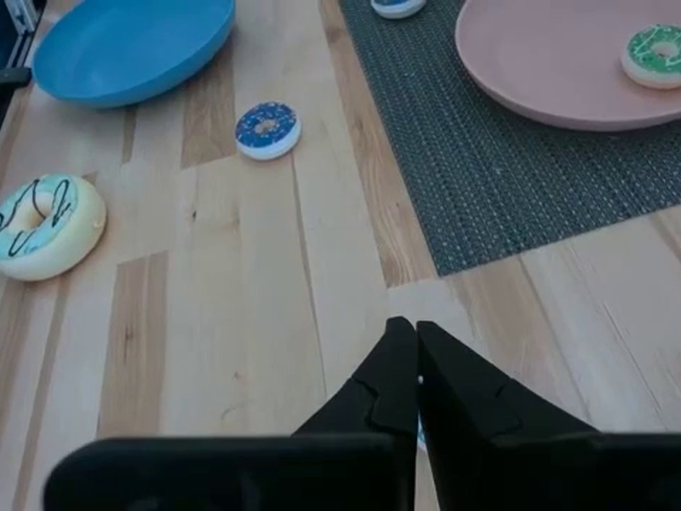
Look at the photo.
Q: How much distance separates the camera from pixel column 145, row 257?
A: 32.6 cm.
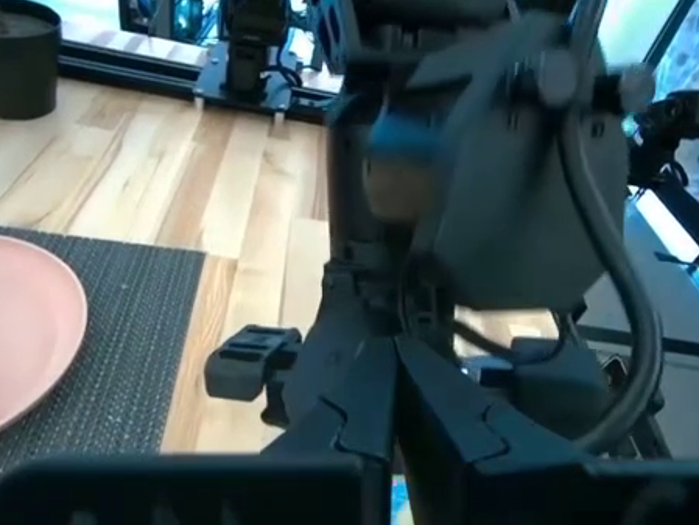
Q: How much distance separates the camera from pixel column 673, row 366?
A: 188.2 cm.
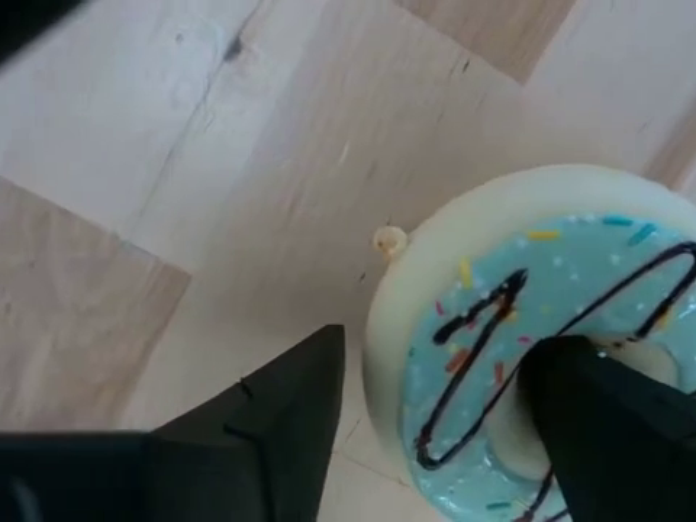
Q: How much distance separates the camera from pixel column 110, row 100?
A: 10.4 cm.
